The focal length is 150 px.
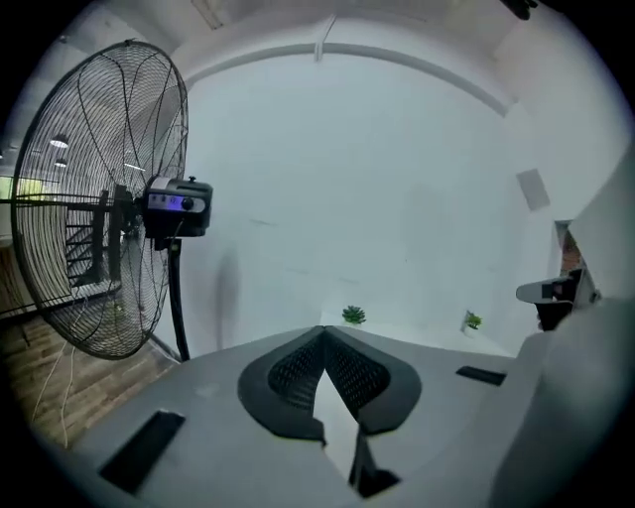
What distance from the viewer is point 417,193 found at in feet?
1.546

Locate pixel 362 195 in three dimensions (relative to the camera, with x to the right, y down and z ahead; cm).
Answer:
(14.7, -20.5, 49.3)

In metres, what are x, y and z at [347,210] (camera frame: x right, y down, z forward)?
(0.094, -0.151, 0.503)

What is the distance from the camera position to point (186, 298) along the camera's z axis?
1.945ft

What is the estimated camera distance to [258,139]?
1.676 ft

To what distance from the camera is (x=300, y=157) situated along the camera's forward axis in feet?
1.646

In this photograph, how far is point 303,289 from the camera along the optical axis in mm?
535

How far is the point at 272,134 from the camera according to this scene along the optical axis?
0.503m

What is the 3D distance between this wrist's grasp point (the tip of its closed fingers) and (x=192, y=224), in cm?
41.2

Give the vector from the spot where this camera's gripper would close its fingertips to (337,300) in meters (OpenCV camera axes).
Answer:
(0.054, 0.112, 0.416)

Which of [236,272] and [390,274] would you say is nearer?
[390,274]

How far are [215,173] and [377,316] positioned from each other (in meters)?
0.904

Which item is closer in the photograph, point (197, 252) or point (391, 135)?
point (391, 135)

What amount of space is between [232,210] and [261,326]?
1.609ft

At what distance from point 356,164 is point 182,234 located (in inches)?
23.17

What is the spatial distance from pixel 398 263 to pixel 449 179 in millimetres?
412

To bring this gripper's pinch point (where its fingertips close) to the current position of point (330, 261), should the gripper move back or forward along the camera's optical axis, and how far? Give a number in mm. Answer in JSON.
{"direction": "forward", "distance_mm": 411}

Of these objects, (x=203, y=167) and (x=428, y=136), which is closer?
(x=428, y=136)

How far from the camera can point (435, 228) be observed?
0.474 meters

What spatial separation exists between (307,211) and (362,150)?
0.312m

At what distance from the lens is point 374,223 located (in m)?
0.497

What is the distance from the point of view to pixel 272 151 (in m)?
0.510

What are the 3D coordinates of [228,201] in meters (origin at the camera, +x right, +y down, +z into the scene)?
(-0.379, -0.218, 0.544)

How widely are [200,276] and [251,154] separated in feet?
1.906

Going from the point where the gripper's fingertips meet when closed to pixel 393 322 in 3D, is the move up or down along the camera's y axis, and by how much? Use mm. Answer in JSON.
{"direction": "down", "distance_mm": 208}
